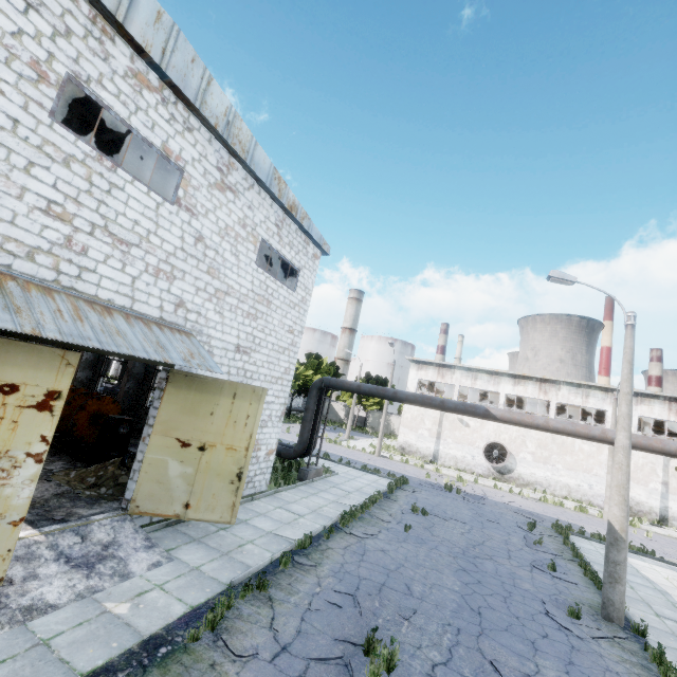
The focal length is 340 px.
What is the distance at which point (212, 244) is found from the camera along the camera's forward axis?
33.6ft

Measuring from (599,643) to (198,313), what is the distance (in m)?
13.4

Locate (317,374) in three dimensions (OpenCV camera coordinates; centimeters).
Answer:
(-297, 525, 4872)

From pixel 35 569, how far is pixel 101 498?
321 cm

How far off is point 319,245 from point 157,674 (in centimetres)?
1421

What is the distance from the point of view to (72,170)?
6824mm

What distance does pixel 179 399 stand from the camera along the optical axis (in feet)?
30.7

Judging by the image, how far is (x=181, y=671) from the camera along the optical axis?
200 inches

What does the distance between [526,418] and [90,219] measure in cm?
1574

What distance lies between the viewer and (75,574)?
650 centimetres

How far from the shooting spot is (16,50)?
5875mm

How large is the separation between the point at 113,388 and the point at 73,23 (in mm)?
27810

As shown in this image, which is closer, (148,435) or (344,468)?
(148,435)

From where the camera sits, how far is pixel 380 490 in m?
17.9

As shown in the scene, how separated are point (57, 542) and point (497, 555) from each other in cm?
1346

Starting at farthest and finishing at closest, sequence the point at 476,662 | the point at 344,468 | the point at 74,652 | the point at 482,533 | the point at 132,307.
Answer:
the point at 344,468
the point at 482,533
the point at 132,307
the point at 476,662
the point at 74,652

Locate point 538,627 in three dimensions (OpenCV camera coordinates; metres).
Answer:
(4.91, 7.08, 8.29)

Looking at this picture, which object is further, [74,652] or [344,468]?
[344,468]

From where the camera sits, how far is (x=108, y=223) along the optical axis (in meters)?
7.55

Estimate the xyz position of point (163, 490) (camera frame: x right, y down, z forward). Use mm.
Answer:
(-4667, 4046, 9023)

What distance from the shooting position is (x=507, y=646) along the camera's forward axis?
23.9 feet

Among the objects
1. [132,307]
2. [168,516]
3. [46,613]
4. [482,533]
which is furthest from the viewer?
[482,533]

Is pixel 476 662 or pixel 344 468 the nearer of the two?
pixel 476 662
